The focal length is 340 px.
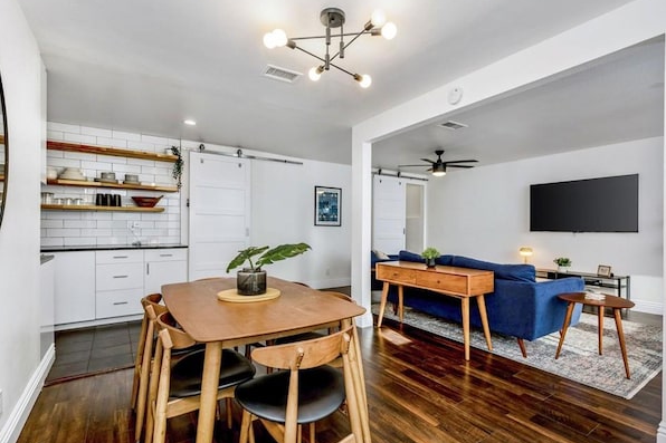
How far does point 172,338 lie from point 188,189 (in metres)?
4.06

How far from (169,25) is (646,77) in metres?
3.82

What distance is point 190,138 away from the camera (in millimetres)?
5078

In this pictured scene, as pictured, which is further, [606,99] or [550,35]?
[606,99]

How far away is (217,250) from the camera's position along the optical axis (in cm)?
525

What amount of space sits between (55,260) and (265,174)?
10.2ft

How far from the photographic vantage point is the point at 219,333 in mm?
1421

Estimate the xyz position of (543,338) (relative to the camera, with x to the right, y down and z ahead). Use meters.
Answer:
(2.24, 1.25, 3.58)

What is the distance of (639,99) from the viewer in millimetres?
3375

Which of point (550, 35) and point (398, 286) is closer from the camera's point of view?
point (550, 35)

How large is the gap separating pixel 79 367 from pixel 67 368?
9 centimetres

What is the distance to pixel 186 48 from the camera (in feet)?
8.28

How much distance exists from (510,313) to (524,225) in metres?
3.71

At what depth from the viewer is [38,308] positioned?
2.56 metres

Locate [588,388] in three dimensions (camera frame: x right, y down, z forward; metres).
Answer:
(1.88, 1.24, 2.48)

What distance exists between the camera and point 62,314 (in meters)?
3.88

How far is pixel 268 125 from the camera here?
14.5 feet

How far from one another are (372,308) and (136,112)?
3.89m

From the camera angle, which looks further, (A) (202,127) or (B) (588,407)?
(A) (202,127)

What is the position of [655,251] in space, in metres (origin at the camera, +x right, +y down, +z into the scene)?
(4.56, 0.43, 4.74)

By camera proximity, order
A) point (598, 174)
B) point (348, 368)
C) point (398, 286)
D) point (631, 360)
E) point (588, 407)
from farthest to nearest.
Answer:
point (598, 174) → point (398, 286) → point (631, 360) → point (588, 407) → point (348, 368)

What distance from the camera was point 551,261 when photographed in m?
5.88

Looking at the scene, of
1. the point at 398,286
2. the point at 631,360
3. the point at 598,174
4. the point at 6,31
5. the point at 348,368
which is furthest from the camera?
the point at 598,174
